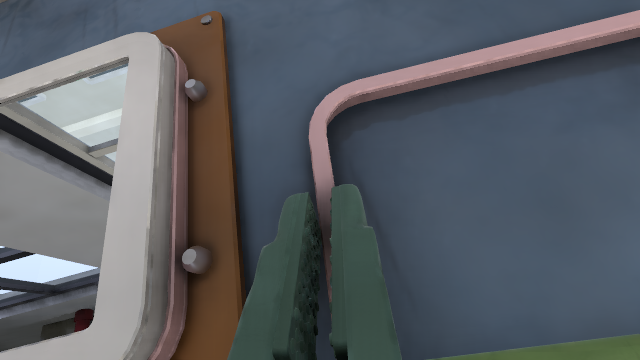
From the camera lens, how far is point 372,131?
6.69 inches

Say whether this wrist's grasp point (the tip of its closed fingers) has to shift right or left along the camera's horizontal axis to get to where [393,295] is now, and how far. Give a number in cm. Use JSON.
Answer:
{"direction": "right", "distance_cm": 2.8}

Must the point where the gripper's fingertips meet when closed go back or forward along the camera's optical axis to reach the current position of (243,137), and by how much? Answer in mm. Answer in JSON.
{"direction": "forward", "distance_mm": 41}

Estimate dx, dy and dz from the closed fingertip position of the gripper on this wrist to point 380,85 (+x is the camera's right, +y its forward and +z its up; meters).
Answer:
(0.028, 0.014, 0.055)

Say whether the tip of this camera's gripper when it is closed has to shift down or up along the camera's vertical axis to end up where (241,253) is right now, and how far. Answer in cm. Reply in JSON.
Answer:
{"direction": "down", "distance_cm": 3.0}

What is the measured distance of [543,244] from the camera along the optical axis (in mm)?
128

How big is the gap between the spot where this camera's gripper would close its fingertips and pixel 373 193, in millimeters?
25

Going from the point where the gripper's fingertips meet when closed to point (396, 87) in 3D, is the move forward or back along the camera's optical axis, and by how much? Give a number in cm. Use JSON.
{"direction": "forward", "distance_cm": 2.5}

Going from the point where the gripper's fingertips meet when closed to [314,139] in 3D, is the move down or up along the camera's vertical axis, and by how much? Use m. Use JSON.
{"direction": "up", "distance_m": 0.026}

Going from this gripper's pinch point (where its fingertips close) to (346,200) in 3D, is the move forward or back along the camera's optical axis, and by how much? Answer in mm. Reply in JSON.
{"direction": "back", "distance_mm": 35}

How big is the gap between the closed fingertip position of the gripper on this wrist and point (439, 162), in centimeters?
5.8

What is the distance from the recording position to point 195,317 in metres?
0.138

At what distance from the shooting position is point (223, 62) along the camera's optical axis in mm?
211

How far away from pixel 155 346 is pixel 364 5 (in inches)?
9.12

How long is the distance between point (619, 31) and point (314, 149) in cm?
15.5

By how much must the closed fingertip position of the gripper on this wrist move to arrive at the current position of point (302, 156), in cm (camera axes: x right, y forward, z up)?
(-1.3, 2.6, 1.9)

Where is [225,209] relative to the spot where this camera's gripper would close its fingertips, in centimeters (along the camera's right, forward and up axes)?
(-5.2, 1.3, -0.9)

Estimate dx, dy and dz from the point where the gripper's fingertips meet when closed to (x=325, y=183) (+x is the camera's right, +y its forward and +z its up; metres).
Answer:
(-0.001, -0.004, 0.004)

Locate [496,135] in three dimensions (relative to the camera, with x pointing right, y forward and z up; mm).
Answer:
(87, 153, 22)
